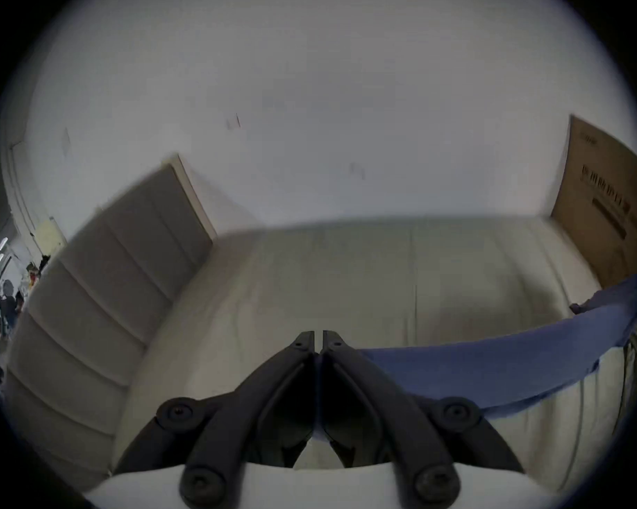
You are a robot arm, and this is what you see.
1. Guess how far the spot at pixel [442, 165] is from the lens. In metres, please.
0.472 metres
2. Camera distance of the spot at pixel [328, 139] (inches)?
19.0 inches
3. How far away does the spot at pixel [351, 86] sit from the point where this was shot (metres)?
0.371 metres
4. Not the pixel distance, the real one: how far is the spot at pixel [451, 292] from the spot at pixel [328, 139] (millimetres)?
484 millimetres
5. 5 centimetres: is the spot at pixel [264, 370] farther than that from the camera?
yep
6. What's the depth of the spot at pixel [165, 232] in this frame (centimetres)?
49.7 centimetres
